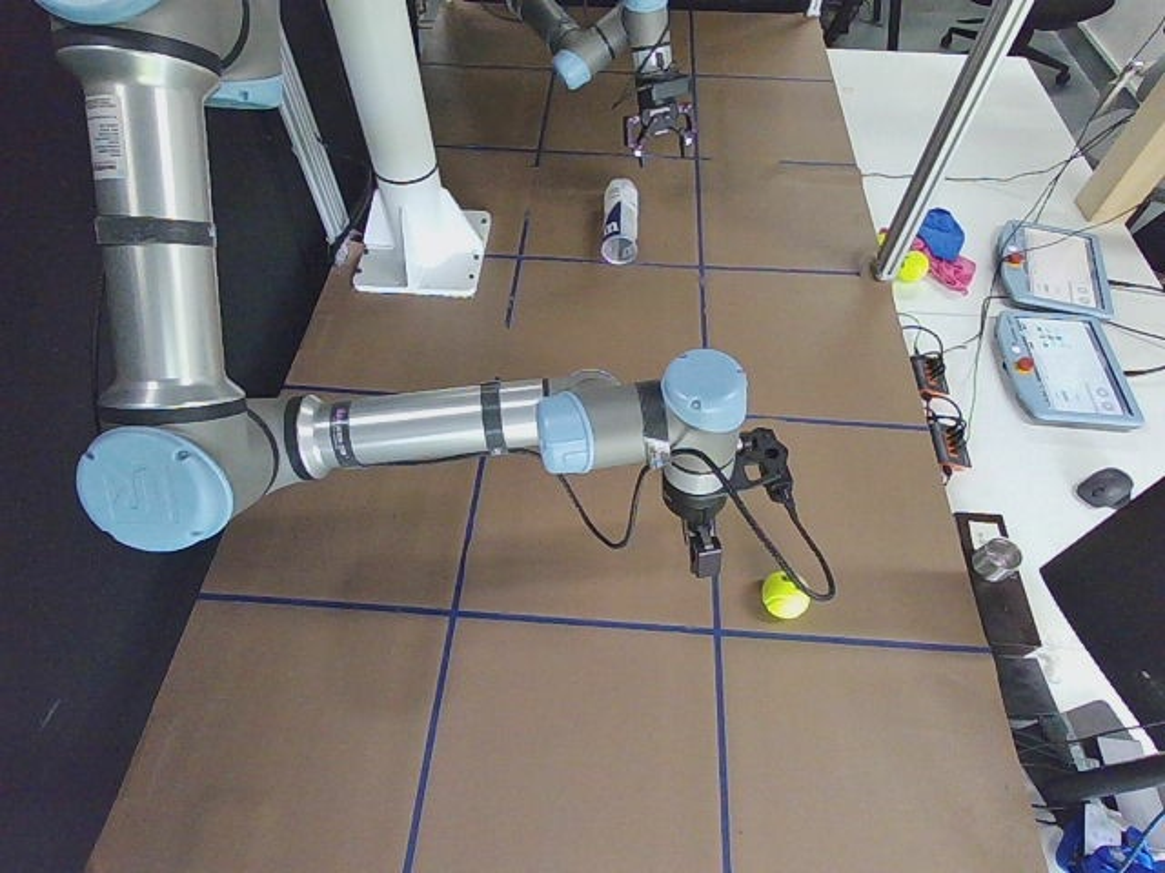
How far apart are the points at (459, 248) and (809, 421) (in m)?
0.81
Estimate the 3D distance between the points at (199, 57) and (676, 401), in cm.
48.0
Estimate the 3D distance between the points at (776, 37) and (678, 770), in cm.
207.5
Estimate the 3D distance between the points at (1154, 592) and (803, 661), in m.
0.43
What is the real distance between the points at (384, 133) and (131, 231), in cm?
74.4
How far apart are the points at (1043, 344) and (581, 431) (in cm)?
132.0
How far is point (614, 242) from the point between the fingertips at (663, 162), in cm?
19.3
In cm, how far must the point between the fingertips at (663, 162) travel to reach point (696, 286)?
26.4
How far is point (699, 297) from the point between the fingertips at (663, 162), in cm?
29.1
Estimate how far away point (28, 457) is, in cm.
79.1
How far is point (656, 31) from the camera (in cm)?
125.1
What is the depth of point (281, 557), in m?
1.07
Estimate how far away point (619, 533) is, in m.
1.10
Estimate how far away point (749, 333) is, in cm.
135.3
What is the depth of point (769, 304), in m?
1.40
